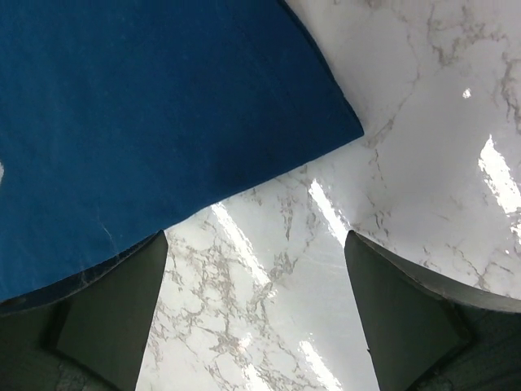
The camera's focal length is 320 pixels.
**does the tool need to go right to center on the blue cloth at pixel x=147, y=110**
no

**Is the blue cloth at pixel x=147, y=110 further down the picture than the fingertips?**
no

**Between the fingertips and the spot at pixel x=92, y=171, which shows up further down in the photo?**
the fingertips

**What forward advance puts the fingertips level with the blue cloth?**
75mm

